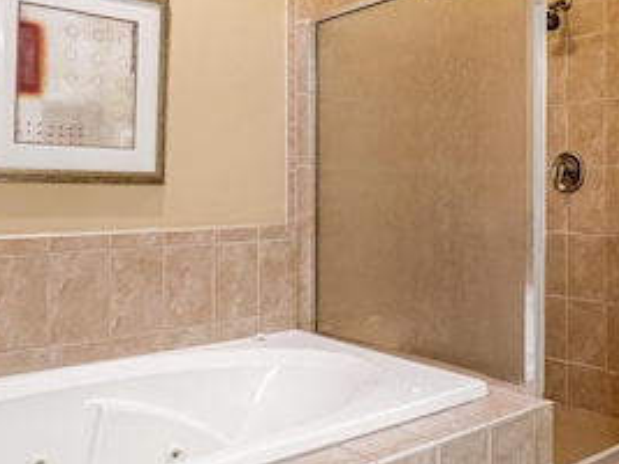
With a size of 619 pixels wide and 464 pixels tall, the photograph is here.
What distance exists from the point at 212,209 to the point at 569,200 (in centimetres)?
156

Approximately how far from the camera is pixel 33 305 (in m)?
2.21

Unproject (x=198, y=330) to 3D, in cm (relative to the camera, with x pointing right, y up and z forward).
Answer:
(-39, -35, 254)

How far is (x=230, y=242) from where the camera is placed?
262 cm

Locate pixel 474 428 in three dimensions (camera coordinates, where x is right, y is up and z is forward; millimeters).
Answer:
(424, -495, 1763)

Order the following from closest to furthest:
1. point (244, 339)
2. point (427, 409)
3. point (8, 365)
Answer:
1. point (427, 409)
2. point (8, 365)
3. point (244, 339)

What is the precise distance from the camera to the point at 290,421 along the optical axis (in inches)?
92.1

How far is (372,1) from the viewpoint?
253 centimetres

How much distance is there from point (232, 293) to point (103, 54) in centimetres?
97

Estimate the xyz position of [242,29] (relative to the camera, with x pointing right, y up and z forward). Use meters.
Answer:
(-0.25, 0.79, 2.63)

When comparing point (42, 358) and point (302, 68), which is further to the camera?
point (302, 68)

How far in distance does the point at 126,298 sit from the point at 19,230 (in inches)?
15.8

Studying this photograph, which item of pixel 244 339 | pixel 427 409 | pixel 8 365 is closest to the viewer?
pixel 427 409

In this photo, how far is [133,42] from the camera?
2345 mm

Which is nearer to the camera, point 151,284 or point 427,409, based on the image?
point 427,409

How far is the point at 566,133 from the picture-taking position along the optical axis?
2949mm

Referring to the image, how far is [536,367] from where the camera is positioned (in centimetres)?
202

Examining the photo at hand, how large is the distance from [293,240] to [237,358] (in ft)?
1.87

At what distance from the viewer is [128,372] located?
7.44 feet

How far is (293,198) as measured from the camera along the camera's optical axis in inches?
110

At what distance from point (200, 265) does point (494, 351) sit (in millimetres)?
1083

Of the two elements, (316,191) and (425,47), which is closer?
(425,47)

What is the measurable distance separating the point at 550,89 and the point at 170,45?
1.68m
